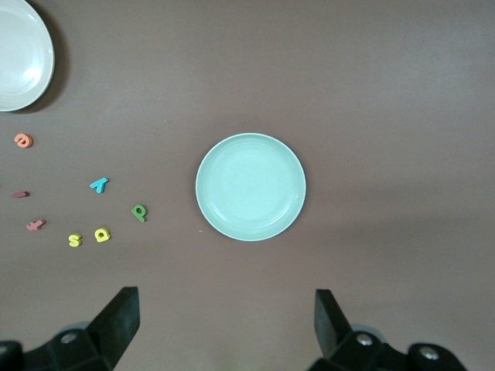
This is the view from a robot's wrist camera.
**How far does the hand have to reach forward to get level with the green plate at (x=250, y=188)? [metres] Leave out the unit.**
0.399

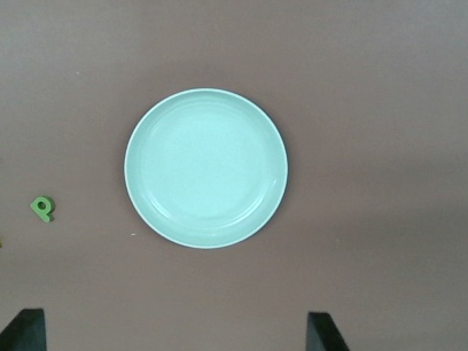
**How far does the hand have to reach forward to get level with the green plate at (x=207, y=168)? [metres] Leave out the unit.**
0.399

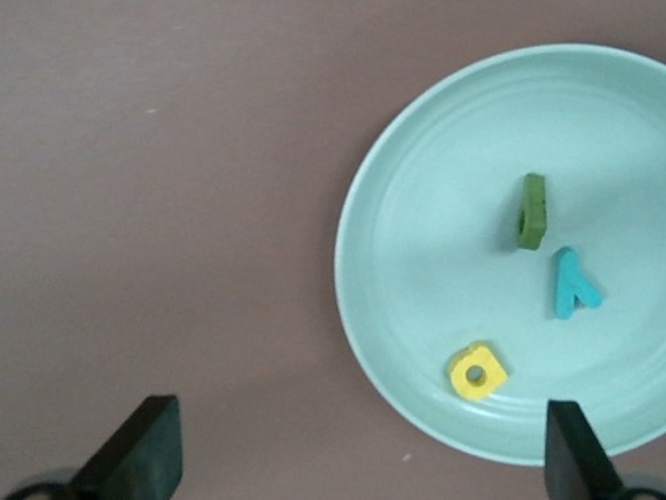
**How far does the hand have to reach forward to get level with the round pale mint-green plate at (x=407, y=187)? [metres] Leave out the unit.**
0.129

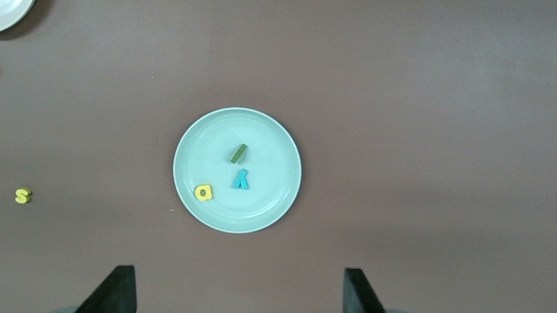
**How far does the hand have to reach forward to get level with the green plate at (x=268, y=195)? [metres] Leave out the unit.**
0.403

